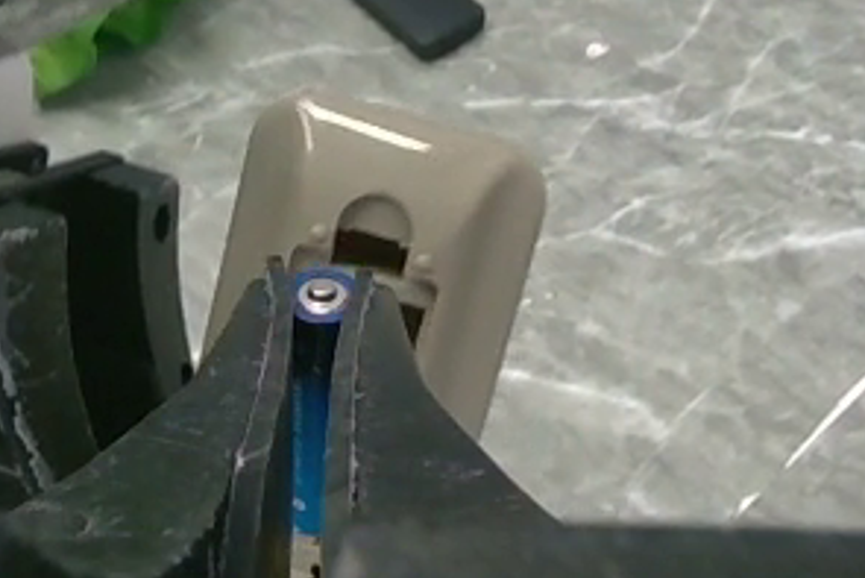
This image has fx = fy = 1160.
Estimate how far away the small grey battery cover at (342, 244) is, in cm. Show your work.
Real size ≈ 4.8 cm
Opposite edges: (234, 214), (519, 295)
Apparent size = √((519 − 234)² + (295 − 214)²) = 296 px
Distance from the camera = focal length × real size / apparent size = 1160 × 4.8 / 296 = 18.8 cm
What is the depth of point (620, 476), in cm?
38.9
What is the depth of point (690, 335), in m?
0.424
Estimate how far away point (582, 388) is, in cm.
41.2
